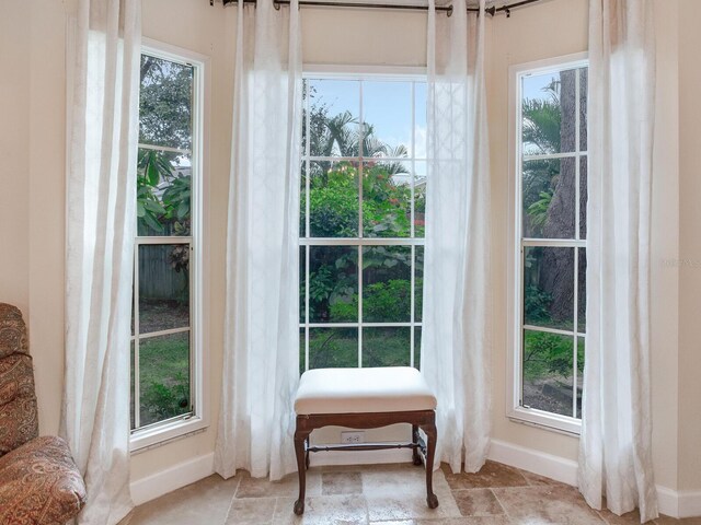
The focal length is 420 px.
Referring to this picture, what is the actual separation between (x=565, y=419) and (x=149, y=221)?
251 centimetres

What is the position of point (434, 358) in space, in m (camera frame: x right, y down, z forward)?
(0.48, 0.55, 2.38)

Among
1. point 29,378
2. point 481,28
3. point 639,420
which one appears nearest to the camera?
point 29,378

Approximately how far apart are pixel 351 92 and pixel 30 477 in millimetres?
2283

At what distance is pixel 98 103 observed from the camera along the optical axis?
1.90 meters

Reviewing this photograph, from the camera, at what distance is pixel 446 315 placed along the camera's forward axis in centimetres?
238

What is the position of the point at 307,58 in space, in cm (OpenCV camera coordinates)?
(-25, -117, 240)

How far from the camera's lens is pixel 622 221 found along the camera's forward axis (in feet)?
6.75

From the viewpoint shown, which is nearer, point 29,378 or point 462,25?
point 29,378

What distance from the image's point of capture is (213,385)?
2361 millimetres

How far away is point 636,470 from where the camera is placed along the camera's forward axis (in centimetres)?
198

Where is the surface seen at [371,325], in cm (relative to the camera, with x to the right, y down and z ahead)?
(13, 38, 255)

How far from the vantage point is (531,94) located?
7.96ft

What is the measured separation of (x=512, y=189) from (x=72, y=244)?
2.27 m

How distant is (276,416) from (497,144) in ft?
6.52

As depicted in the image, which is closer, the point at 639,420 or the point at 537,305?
the point at 639,420

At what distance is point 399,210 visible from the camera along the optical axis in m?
2.55

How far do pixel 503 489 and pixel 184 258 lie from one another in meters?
2.12

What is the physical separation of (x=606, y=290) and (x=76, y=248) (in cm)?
248

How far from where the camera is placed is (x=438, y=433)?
237cm

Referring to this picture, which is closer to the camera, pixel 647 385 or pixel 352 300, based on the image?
pixel 647 385

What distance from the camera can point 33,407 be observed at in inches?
62.0

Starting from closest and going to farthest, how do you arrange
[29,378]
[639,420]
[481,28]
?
[29,378] → [639,420] → [481,28]
